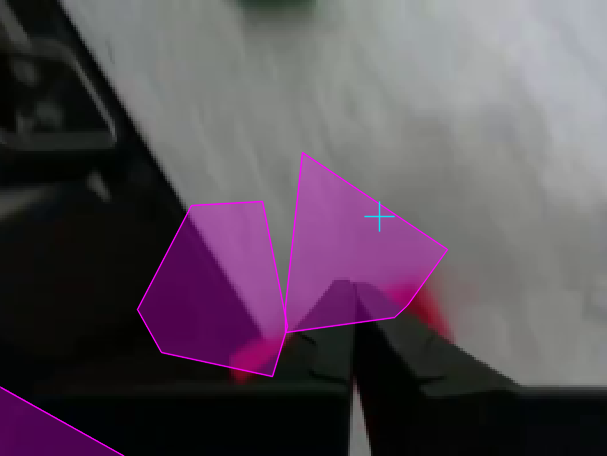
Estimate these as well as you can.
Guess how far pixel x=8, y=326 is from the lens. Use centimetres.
18.4 centimetres

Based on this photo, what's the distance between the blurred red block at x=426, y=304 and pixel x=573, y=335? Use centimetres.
4.3 centimetres

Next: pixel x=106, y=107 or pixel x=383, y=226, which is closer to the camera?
pixel x=383, y=226

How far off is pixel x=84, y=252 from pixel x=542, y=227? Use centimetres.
17.7 centimetres

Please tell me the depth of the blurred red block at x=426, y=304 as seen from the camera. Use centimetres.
13.5 centimetres

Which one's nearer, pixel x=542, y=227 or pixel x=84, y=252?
pixel x=542, y=227

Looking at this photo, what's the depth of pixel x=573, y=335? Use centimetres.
11.9 centimetres

